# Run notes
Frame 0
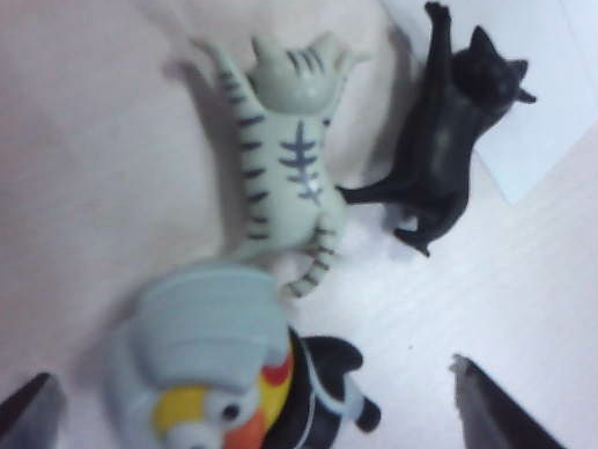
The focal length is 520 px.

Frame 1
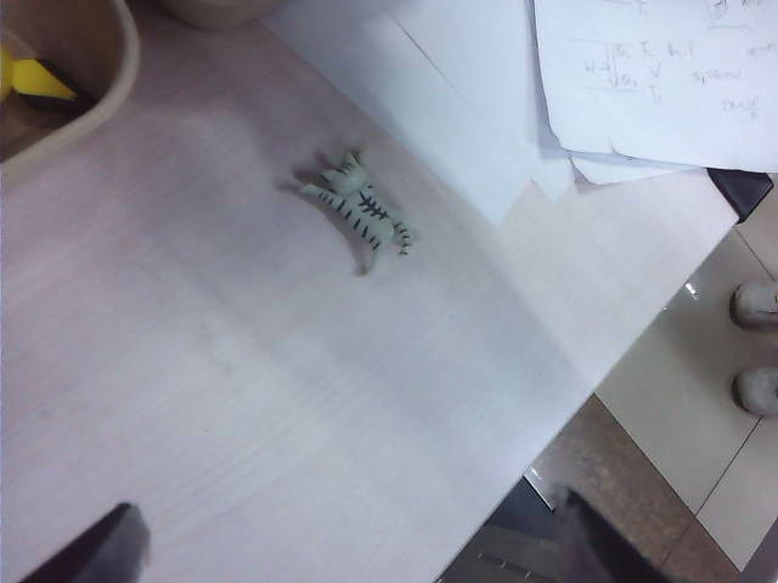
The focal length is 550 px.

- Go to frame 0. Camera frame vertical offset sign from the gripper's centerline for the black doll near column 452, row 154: up
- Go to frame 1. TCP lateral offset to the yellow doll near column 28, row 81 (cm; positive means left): +13.9
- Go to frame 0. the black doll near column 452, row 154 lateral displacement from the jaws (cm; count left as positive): -4.4
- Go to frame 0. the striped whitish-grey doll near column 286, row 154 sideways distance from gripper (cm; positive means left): -0.5
